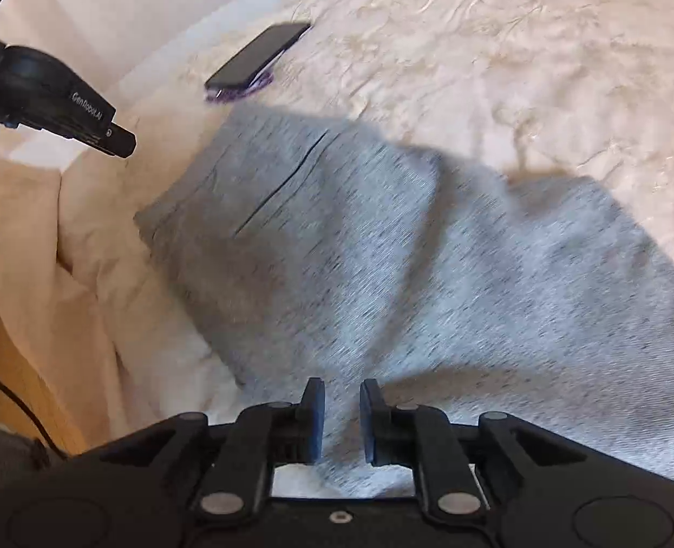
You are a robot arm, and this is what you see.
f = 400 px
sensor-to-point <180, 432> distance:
78 millimetres.
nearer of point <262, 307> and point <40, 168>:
Point <262, 307>.
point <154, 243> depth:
298 millimetres.
